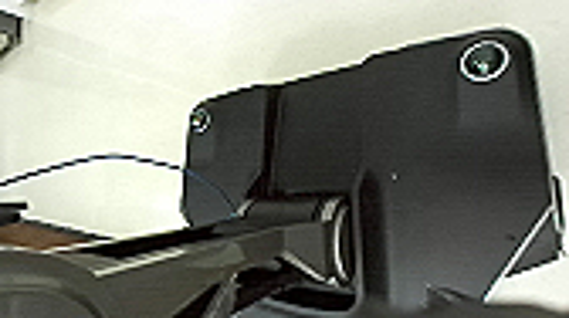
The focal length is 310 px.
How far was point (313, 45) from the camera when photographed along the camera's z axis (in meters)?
0.862

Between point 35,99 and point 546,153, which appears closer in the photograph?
point 546,153

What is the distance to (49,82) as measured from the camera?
1.721 meters

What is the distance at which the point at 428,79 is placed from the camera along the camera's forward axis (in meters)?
0.441

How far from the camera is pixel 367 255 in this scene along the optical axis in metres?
0.434

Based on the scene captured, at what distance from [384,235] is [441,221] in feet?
0.252

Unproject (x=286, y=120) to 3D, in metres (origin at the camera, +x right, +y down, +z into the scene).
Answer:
(0.005, -0.079, 0.624)

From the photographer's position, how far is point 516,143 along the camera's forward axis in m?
0.383

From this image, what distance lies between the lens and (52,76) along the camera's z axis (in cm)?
171.0

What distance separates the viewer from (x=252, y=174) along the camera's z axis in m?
0.594

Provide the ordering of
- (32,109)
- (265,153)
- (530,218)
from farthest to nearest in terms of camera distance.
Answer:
(32,109) > (265,153) > (530,218)

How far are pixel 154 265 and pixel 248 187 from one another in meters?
0.388

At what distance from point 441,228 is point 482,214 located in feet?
0.167

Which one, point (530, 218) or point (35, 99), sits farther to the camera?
point (35, 99)

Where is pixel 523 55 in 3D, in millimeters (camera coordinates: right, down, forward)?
(306, -132, 391)

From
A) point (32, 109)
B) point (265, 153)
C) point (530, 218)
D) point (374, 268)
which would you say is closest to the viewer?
point (530, 218)

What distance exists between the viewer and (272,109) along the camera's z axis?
62.3cm

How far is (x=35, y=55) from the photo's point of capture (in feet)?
5.218

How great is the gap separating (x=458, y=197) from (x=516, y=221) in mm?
66

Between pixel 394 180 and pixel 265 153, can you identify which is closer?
pixel 394 180

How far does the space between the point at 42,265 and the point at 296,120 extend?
499 mm

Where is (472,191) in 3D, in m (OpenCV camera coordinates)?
(0.247, 0.042, 0.400)

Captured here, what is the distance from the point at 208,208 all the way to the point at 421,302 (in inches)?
16.87
